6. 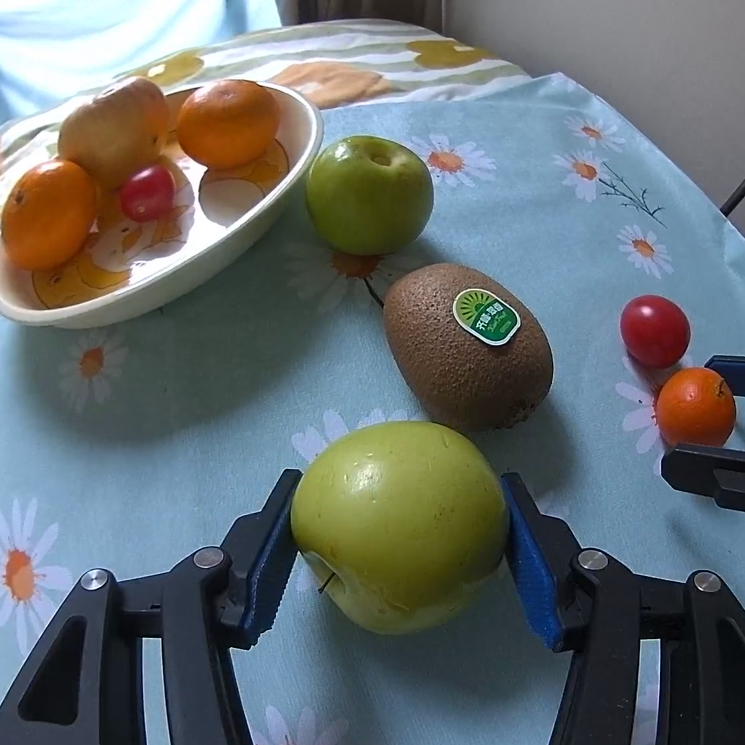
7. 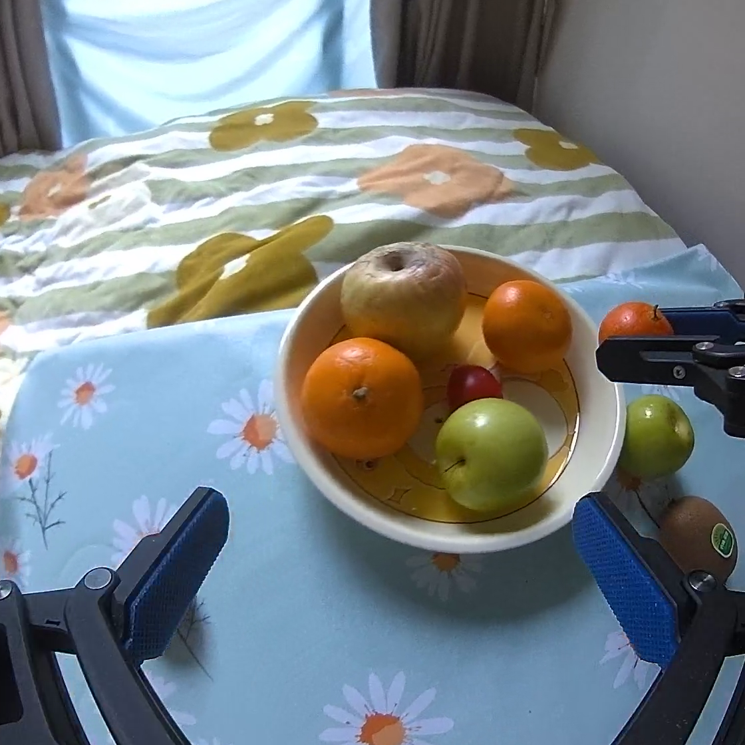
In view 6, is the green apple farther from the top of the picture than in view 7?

No

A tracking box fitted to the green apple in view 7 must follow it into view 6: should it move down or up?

Up

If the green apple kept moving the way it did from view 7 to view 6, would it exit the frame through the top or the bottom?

The top

